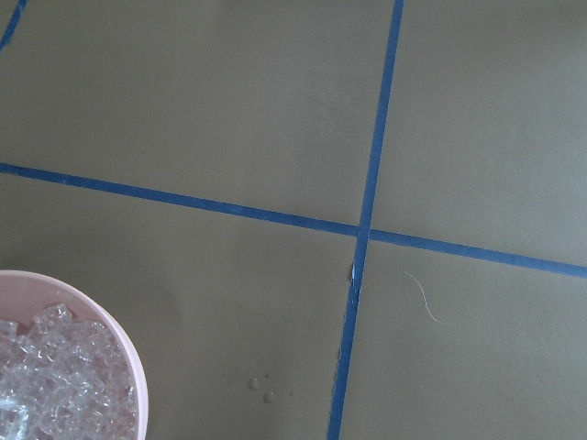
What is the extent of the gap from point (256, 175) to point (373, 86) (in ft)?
0.498

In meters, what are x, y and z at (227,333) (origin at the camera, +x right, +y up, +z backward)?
(-0.058, -0.100, -0.371)

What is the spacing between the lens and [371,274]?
1.260ft

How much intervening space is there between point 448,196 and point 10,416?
39.7 centimetres

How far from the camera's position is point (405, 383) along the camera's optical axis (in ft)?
1.186

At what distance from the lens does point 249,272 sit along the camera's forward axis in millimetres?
384

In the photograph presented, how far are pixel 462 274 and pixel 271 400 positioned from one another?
0.202 m

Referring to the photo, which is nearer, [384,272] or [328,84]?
[384,272]

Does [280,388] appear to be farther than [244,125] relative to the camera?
No

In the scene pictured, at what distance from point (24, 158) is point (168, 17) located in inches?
8.10

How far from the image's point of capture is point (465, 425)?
1.159 ft

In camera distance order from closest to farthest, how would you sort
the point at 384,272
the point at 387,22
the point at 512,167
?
the point at 384,272 < the point at 512,167 < the point at 387,22

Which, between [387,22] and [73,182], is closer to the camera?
[73,182]

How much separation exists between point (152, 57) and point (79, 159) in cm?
12.9

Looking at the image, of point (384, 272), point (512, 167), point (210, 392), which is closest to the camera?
point (210, 392)

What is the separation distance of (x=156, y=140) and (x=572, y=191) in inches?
15.96

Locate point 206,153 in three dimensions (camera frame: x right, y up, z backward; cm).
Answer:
(-8.6, 6.3, -41.3)

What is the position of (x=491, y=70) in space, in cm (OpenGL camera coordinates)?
(20.3, 15.4, -43.7)

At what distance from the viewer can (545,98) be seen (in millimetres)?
430

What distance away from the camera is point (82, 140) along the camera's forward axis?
41.7cm

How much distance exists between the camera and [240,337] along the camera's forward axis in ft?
1.215

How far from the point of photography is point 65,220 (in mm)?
396

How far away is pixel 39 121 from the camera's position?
16.60 inches
